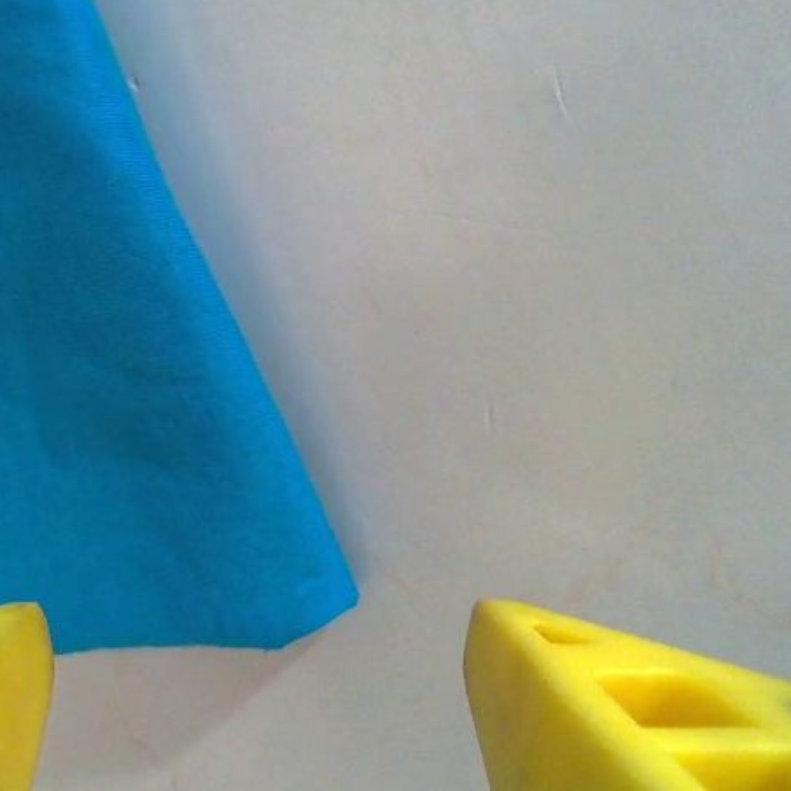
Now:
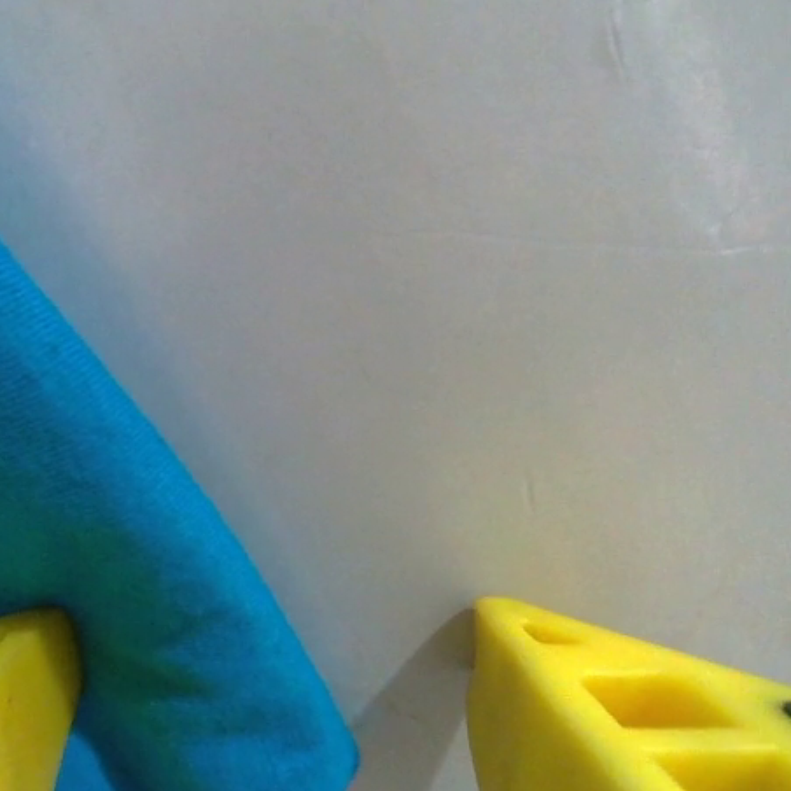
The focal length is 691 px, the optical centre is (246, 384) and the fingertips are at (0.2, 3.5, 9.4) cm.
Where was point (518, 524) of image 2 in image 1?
[477, 440]
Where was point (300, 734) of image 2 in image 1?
[316, 564]
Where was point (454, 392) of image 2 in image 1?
[433, 333]
